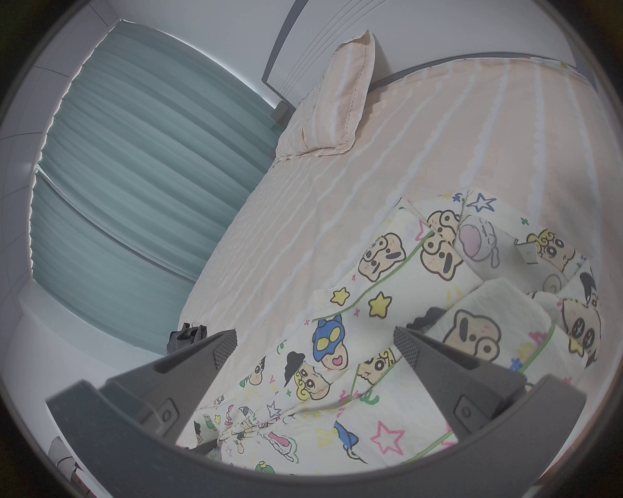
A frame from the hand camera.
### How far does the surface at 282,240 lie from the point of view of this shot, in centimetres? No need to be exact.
37 cm

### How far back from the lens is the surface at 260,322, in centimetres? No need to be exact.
28 cm

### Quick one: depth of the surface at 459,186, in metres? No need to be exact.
0.14 m

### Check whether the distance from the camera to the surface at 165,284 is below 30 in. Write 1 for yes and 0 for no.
0

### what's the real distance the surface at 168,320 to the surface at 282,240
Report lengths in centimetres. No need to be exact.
210 cm

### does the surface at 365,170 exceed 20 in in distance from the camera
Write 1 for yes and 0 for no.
0

